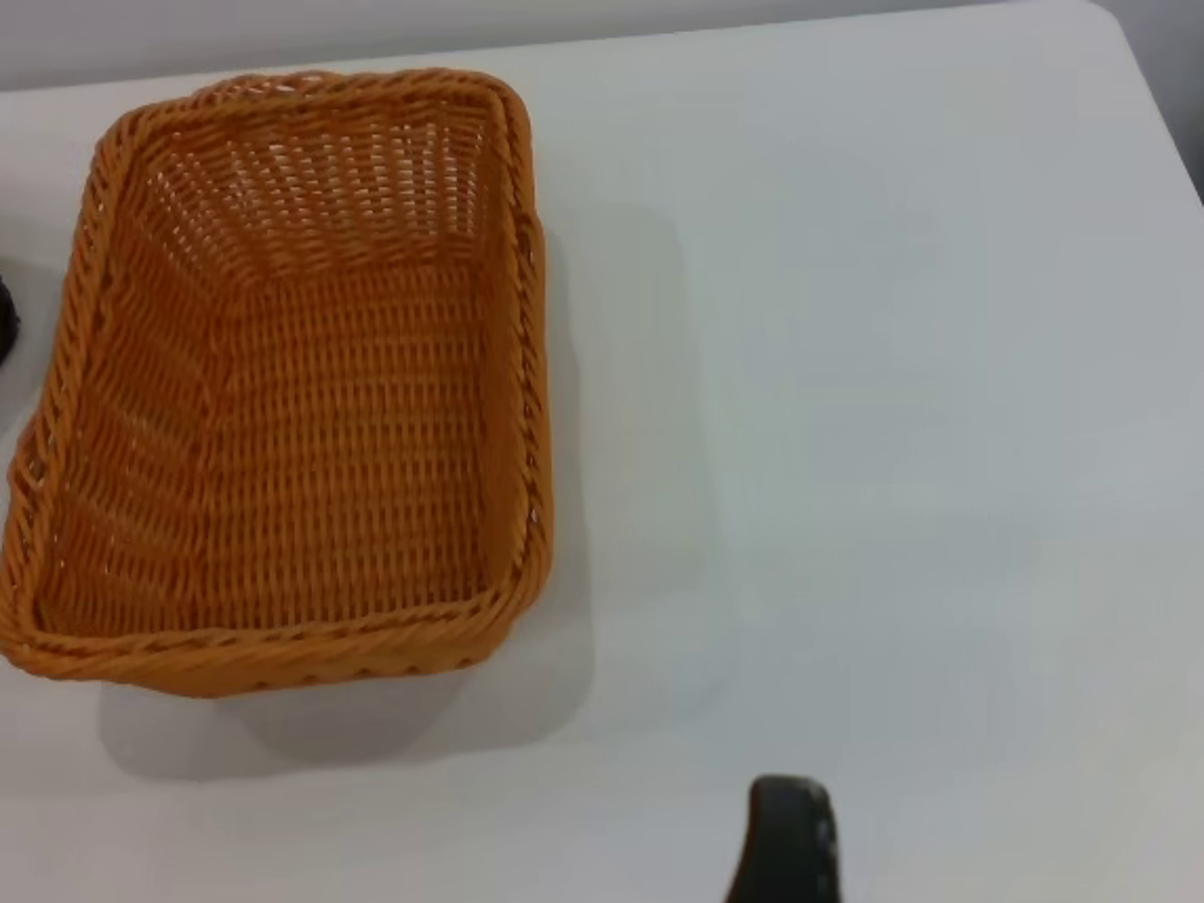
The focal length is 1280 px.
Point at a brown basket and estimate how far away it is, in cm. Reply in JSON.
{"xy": [283, 468], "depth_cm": 57.8}
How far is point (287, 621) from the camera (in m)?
0.535
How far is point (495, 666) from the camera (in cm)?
52.2
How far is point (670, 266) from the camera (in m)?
0.640
